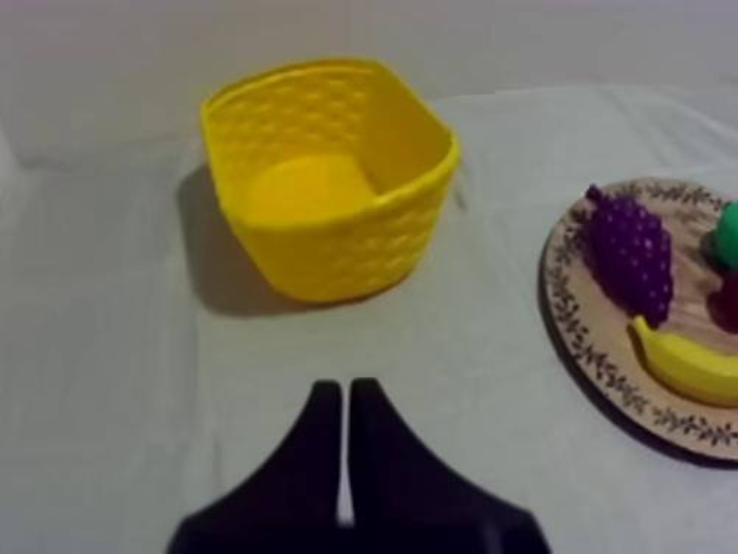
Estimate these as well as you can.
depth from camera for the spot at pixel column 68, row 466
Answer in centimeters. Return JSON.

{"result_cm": 38.1}

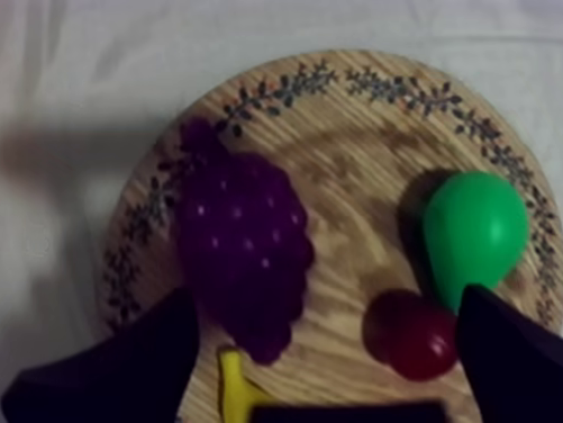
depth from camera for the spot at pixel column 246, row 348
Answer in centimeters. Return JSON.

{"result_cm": 23.5}

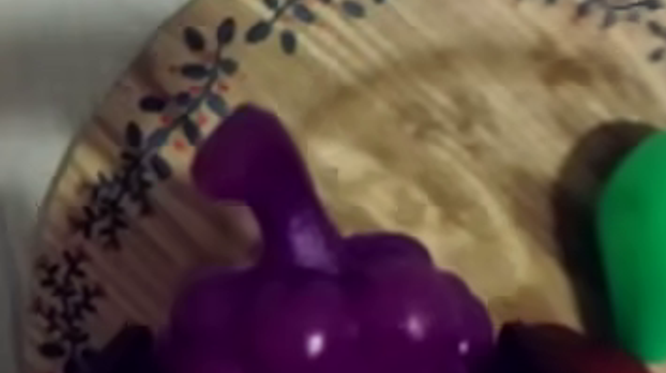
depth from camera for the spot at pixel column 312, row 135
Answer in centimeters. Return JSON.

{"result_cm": 23.8}

